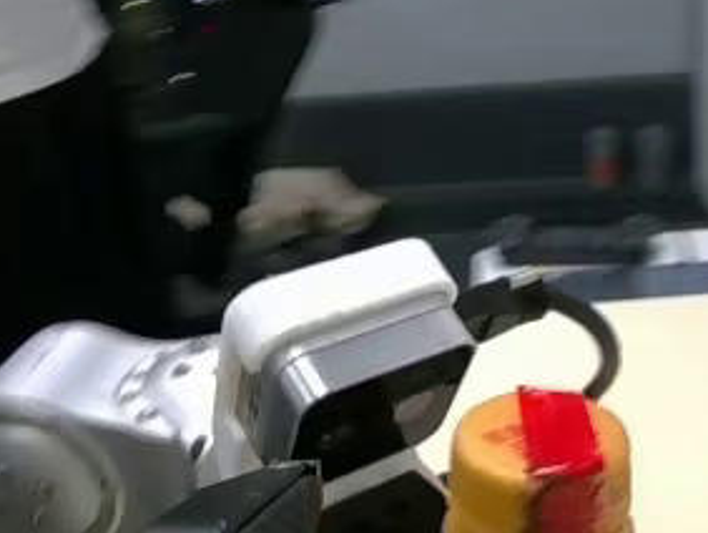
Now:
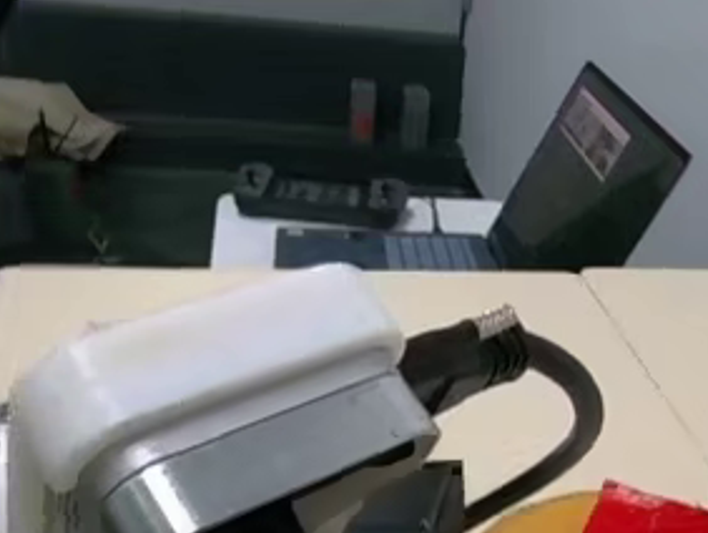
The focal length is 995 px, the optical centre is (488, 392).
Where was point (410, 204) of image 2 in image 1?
[660, 239]
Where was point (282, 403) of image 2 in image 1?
moved
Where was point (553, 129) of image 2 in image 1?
out of view
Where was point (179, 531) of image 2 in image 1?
moved
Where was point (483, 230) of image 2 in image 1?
out of view
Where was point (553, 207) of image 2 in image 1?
out of view
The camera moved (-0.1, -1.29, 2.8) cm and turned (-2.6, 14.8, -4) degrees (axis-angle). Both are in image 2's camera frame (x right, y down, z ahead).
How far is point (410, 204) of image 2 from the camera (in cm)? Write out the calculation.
Same point in image 1: (660, 239)
Lens distortion: small
Without the rotation = (660, 239) rotated by (2.6, -14.8, 4) degrees = (413, 198)
Disparity in y = 198 − 204 = -6 px, too small to triangulate
Depth ≈ 104.4 cm
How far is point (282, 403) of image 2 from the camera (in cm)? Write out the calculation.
Same point in image 1: it moved, so can't triangulate
Depth ≈ 11.6 cm
